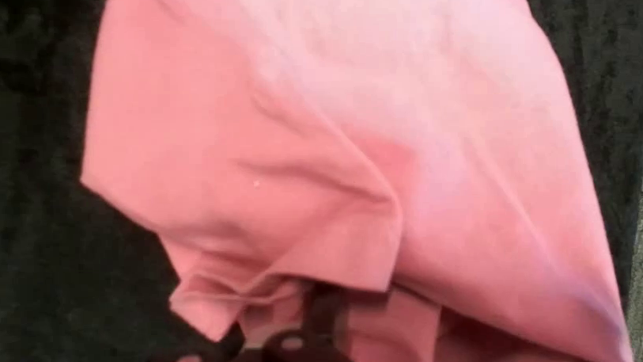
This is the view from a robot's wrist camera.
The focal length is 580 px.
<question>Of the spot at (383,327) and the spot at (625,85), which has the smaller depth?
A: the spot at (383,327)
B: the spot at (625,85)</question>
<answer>A</answer>
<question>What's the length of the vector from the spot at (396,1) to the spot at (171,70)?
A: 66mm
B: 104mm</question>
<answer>A</answer>
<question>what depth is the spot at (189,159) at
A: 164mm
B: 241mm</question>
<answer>A</answer>
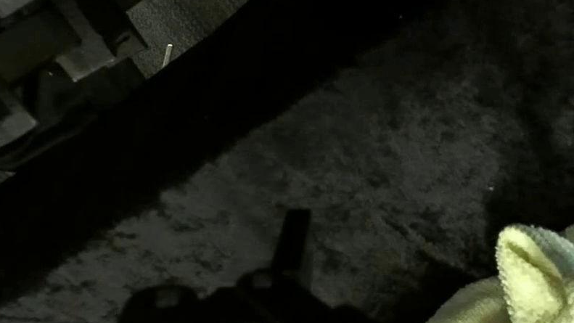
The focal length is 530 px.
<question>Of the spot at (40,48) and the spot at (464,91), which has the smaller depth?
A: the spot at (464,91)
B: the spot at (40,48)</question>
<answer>A</answer>
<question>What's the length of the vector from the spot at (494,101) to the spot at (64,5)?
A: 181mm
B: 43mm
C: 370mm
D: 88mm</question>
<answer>A</answer>
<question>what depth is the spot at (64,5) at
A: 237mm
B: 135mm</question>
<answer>A</answer>
